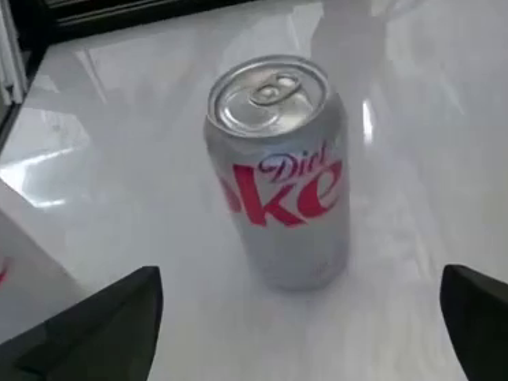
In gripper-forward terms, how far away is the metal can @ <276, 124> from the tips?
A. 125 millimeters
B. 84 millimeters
B
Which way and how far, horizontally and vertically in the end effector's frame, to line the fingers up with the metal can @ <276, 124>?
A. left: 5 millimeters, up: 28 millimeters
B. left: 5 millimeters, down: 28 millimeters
A
